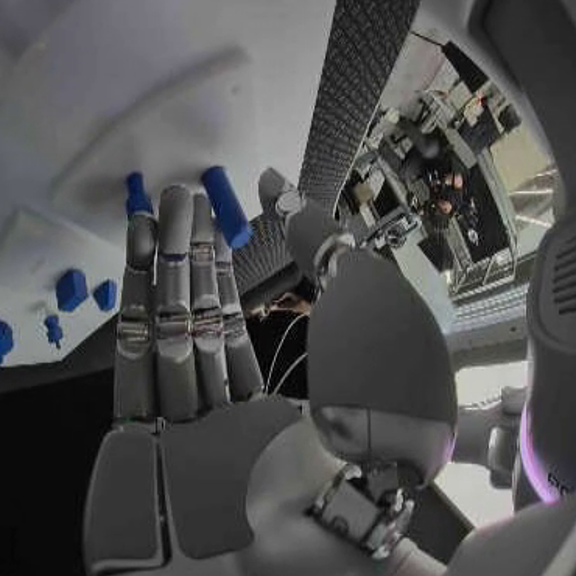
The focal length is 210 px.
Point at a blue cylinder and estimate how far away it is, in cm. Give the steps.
Location: (234, 226)
Opposite edges: (208, 168), (243, 245)
Size in the image = √((243 − 208)² + (245 − 168)²) = 85 px
Real size ≈ 4.6 cm
Distance from the camera = focal length × real size / size in the image = 210 × 4.6 / 85 = 11.4 cm
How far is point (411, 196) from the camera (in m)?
2.207
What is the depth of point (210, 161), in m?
0.121
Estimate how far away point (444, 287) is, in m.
2.932
